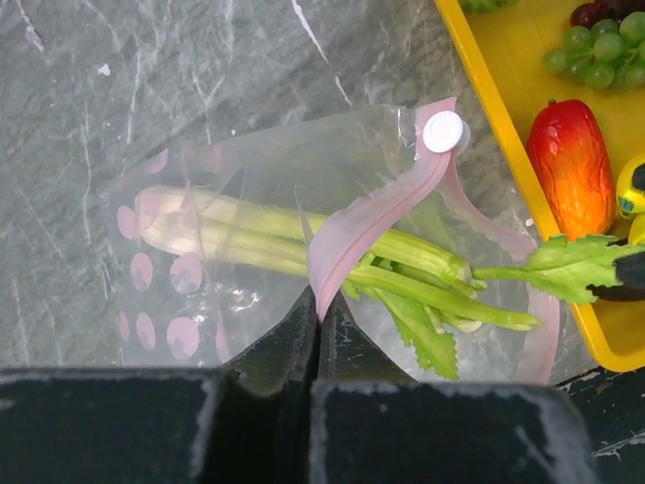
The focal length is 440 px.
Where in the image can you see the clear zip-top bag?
[250,171]

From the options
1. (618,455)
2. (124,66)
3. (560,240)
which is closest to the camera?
(560,240)

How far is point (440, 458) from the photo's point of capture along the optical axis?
0.030m

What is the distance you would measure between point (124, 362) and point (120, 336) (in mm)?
26

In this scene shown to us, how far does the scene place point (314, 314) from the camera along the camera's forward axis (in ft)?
0.378

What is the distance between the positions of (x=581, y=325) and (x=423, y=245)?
154 mm

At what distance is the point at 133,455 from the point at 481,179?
35.7cm

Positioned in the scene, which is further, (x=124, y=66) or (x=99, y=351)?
(x=99, y=351)

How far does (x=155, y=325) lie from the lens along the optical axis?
1.346 feet

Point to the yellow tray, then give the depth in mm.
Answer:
[497,111], 287 mm

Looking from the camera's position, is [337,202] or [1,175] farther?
[1,175]

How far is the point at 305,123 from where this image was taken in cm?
37.4

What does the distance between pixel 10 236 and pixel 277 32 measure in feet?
1.072

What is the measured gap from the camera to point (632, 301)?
329mm

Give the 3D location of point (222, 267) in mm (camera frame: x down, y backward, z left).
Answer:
(23, -383, 87)

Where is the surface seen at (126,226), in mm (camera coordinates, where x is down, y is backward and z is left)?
(-14, -414, 182)

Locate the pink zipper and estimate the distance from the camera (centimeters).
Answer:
[371,212], 13.8 centimeters

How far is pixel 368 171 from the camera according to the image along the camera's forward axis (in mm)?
371

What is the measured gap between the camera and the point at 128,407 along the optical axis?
33mm

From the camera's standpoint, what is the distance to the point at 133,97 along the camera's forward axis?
40.2 centimetres

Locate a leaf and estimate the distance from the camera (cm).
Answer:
[572, 264], 19.6 cm

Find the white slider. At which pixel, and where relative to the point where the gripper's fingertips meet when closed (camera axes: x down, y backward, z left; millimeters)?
(443, 131), offset (-59, -8, -43)
